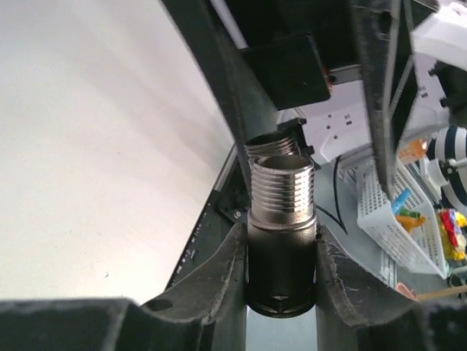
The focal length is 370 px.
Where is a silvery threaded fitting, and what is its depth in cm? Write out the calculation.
Pixel: (282, 217)
Edge pixels: (280, 316), (284, 156)
Span in the image = sqrt((284 - 280)^2 + (316 - 156)^2) = 160 px
Physical span ≈ 5.1 cm
Distance from the camera = focal length * physical span / span in the image = 370 * 5.1 / 160 = 11.8 cm
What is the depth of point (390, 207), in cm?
84.2
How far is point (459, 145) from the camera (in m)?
1.57
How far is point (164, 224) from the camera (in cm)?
48.5
